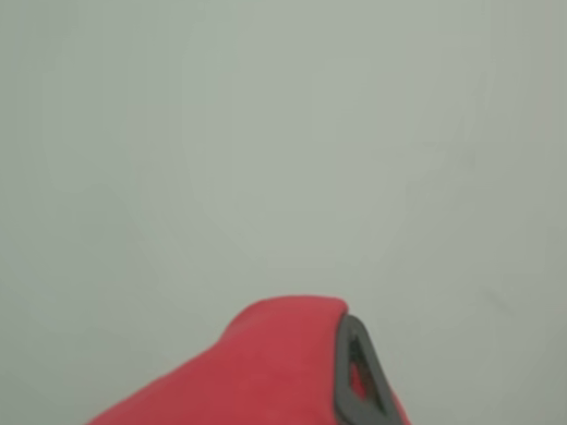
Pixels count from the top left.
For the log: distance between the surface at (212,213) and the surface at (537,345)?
38.7 cm.
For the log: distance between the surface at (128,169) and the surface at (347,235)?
25.1 cm.
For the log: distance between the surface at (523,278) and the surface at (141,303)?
42.8 cm.
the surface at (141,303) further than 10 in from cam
Yes.
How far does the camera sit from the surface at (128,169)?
61.7 cm.
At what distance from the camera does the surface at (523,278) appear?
54.2 cm.
